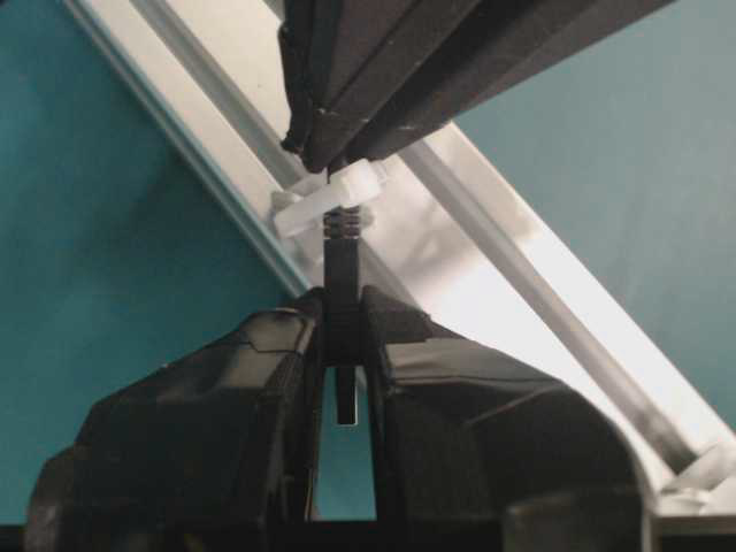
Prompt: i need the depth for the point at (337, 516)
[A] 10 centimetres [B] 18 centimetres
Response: [B]

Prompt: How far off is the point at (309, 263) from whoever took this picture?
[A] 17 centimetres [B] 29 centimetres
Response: [A]

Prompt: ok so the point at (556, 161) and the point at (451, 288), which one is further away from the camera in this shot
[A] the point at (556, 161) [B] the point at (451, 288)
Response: [A]

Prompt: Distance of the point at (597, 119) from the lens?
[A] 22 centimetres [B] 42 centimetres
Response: [A]

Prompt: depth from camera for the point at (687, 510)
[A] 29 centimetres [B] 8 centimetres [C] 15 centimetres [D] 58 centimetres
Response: [C]

